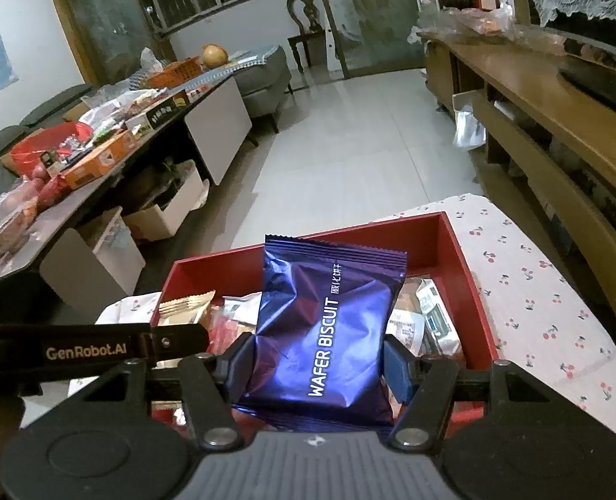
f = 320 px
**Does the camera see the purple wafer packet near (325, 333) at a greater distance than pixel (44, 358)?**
Yep

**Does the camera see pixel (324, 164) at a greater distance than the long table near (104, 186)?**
Yep

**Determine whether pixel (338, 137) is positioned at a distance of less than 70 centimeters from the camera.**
Nope

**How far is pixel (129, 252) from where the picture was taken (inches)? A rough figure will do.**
Roughly 28 inches.

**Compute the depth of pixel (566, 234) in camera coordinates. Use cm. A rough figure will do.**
That's 44 centimeters.

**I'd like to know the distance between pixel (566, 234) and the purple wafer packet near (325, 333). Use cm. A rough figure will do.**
Approximately 54 centimeters.

